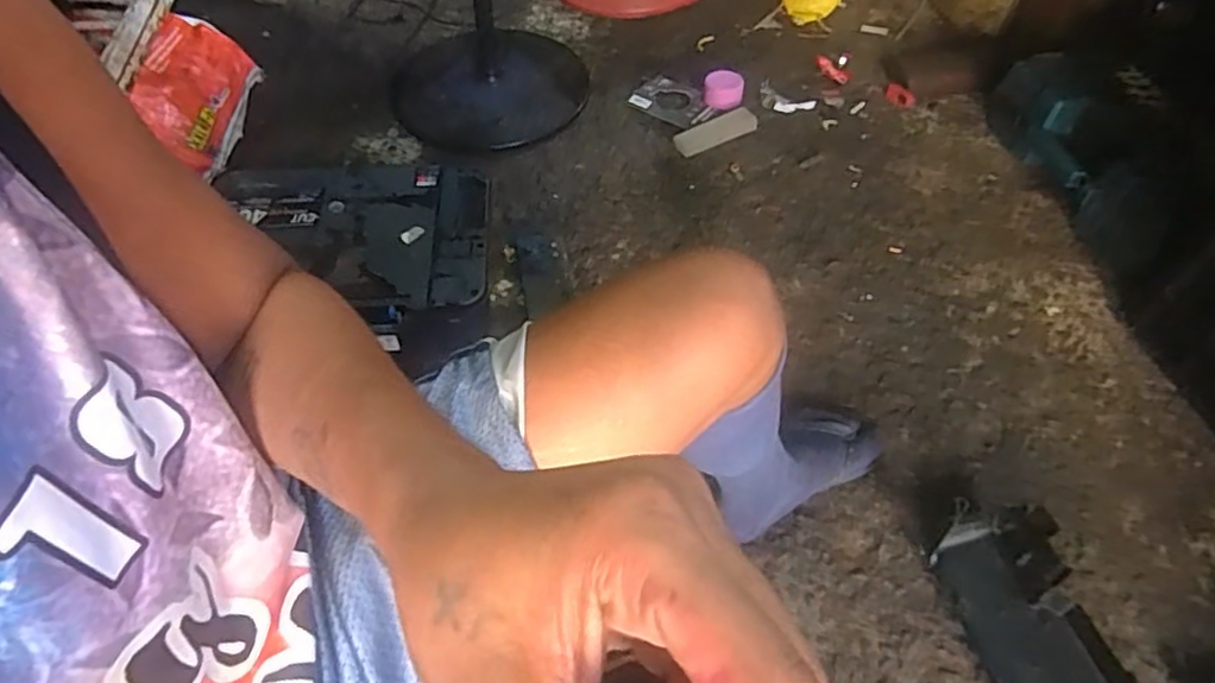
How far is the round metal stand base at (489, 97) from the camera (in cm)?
141.5
